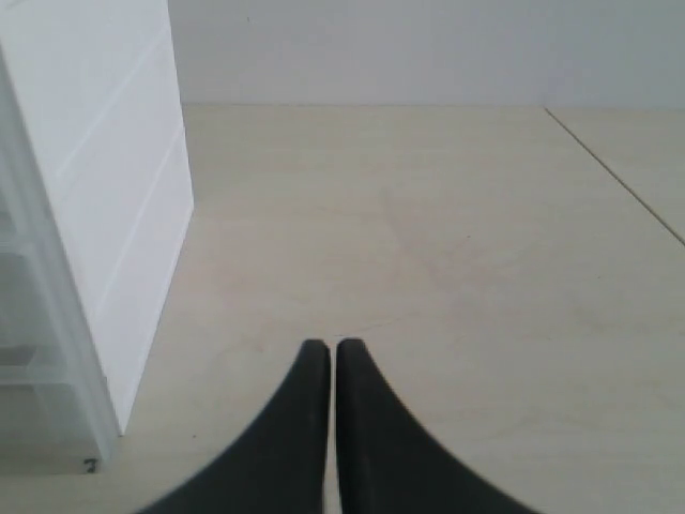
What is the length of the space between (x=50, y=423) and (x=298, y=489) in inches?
9.84

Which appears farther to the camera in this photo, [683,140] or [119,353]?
[683,140]

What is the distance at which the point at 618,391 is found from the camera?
319 mm

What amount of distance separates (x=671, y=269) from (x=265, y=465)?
44.7cm

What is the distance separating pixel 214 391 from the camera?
30.2cm

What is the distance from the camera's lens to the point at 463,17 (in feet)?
2.015

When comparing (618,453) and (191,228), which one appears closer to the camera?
(618,453)

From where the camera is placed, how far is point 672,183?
54.2 cm

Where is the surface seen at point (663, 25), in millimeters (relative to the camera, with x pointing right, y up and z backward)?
(390, 253, -643)

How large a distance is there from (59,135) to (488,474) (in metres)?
0.251

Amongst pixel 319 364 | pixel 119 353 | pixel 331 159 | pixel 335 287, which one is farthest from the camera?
pixel 331 159

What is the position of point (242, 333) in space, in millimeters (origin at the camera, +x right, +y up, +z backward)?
(-64, -64, -341)

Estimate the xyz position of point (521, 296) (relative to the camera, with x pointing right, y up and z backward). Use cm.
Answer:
(13.2, -4.5, -38.5)

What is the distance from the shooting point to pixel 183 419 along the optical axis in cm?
28.4

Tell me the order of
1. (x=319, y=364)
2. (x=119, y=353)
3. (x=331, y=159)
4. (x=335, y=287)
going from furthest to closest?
(x=331, y=159)
(x=335, y=287)
(x=119, y=353)
(x=319, y=364)

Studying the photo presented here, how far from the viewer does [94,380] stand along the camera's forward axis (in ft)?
0.810

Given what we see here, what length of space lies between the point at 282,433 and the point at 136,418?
238 millimetres

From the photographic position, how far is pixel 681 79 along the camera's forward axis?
691mm

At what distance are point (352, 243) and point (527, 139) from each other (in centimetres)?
29.7

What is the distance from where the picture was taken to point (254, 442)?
0.075 metres

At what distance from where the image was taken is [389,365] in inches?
12.80

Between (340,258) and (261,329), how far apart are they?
0.095 m
